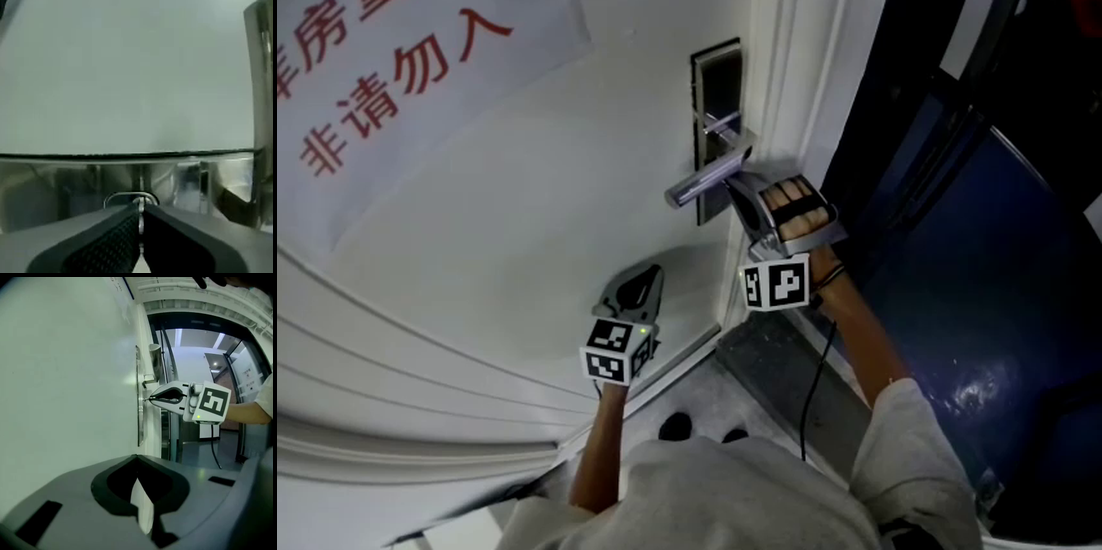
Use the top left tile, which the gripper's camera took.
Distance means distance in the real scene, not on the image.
The distance separating the spot at pixel (45, 155) and the spot at pixel (191, 103) is roughly 11 cm.
The camera sees the spot at pixel (191, 103) at a depth of 12 cm.
Looking through the camera, the spot at pixel (29, 109) is about 13 cm away.
The spot at pixel (51, 118) sits 13 cm from the camera.
The image puts the spot at pixel (45, 155) at a depth of 13 cm.
The spot at pixel (16, 34) sits 12 cm from the camera.
